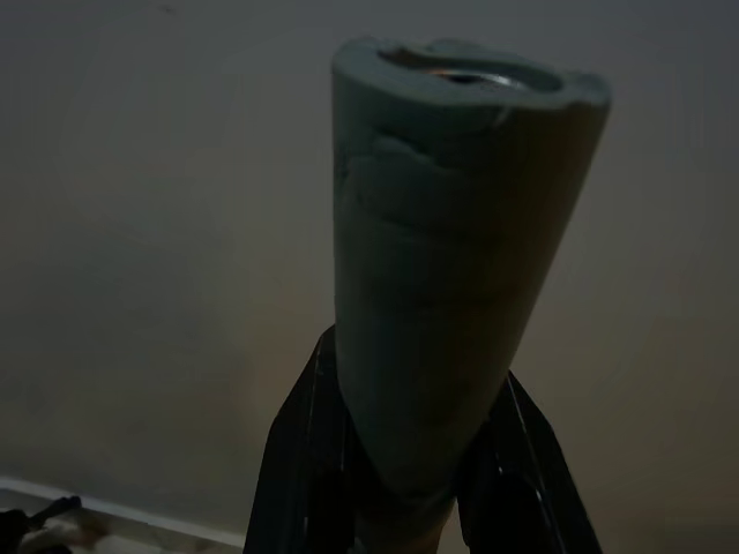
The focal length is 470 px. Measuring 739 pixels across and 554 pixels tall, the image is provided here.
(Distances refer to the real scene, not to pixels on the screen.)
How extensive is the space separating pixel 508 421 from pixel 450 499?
0.061 feet

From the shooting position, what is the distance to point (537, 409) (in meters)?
0.072

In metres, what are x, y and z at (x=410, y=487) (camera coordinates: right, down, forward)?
(0.005, 0.031, 0.069)

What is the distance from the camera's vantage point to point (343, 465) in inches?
2.49

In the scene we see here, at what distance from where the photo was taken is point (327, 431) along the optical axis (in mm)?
66

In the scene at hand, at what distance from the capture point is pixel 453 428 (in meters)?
0.064

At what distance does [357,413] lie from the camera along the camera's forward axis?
66 millimetres

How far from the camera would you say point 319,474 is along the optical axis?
2.41 inches

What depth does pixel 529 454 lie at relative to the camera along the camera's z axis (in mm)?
65

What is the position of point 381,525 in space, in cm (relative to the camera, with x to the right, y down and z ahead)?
(0.1, 4.0, 7.5)

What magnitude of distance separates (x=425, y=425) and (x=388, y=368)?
0.011 metres

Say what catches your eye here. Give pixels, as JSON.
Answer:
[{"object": "broom handle", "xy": [445, 253]}]

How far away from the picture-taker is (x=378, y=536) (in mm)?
78
